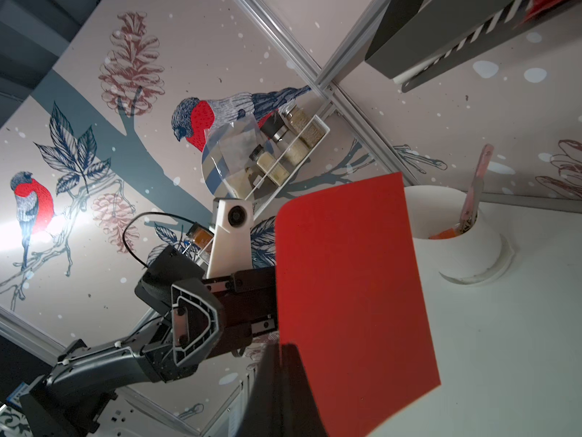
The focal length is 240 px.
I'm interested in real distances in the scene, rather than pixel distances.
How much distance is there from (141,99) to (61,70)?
0.643ft

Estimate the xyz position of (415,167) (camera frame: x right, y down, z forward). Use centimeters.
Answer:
(36.0, -13.9, 73.3)

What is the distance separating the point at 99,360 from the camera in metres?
0.32

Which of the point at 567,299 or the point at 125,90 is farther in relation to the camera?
the point at 125,90

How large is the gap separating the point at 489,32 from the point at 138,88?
29.08 inches

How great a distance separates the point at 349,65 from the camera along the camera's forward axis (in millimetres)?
598

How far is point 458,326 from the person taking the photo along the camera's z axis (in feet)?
1.38

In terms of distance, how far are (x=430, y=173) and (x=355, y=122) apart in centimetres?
24.6

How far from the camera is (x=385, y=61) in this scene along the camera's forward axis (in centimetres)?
26.6

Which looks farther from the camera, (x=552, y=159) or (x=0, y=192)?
(x=0, y=192)

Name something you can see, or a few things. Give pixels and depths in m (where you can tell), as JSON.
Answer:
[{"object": "sheet", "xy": [349, 283]}, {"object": "white cup", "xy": [458, 235], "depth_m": 0.423}]

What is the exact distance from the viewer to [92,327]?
69.4 centimetres

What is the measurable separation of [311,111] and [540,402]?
2.259 feet

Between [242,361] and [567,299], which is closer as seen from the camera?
[567,299]

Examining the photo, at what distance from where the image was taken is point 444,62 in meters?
0.24

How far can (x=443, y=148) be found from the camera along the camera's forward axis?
0.59m

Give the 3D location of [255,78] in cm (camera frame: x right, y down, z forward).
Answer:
(-10.1, -36.7, 68.1)

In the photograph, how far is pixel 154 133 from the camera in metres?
0.66
